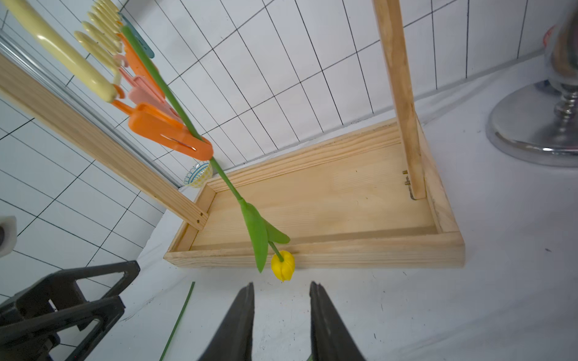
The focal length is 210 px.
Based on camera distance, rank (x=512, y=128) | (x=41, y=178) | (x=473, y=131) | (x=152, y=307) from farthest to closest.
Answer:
(x=41, y=178)
(x=152, y=307)
(x=473, y=131)
(x=512, y=128)

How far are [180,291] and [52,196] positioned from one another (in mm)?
481

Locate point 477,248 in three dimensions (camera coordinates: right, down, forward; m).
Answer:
(0.224, 0.076, 0.255)

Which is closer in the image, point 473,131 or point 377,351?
point 377,351

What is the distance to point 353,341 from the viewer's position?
6.5 cm

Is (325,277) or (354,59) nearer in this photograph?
(325,277)

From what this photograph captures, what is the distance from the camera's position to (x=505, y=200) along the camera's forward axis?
271 mm

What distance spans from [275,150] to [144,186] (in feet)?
1.213

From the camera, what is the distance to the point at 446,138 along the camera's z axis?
1.202 ft

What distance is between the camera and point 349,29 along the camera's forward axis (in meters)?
0.424

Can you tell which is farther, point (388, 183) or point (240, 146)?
point (240, 146)

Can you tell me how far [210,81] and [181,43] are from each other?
9.8 centimetres

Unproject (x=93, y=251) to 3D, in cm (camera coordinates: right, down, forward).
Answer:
(-60.6, 20.6, 61.1)

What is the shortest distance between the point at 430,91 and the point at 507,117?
0.179 metres

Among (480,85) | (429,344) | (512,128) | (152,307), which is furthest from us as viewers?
(152,307)

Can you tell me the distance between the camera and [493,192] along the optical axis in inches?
11.10

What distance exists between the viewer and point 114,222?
2.214ft

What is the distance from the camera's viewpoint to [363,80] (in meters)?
0.485

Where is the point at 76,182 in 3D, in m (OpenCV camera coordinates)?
(-0.666, 0.006, 0.616)

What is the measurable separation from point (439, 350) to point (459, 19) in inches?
18.77

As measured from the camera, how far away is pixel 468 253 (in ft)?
0.842

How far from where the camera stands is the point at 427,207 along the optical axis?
30.7 cm

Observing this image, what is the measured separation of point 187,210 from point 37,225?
1.360 feet
